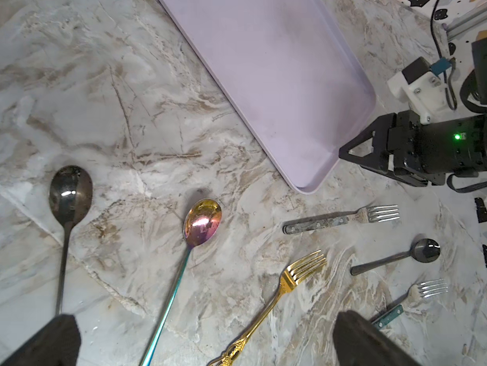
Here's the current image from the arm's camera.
Operator: Is it false that the grey-handled fork at column 368, row 214 sits right of the photo's centre?
A. yes
B. no
Robot: B
Operator: By the rule that equal-sized things look smaller with distance, which of two equal-sized objects at these positions would seem largest, the iridescent spoon at column 203, row 218 or the grey-handled fork at column 368, row 214?
A. the grey-handled fork
B. the iridescent spoon
Robot: B
Operator: With depth measured from the camera, does `depth(the grey-handled fork at column 368, row 214) > depth(the iridescent spoon at column 203, row 218)` hold?
A. yes
B. no
Robot: A
Operator: Which side of the iridescent spoon at column 203, row 218, right or left from the camera's view, is farther from the grey-handled fork at column 368, row 214 for a hand to reach in?
A. left
B. right
Robot: A
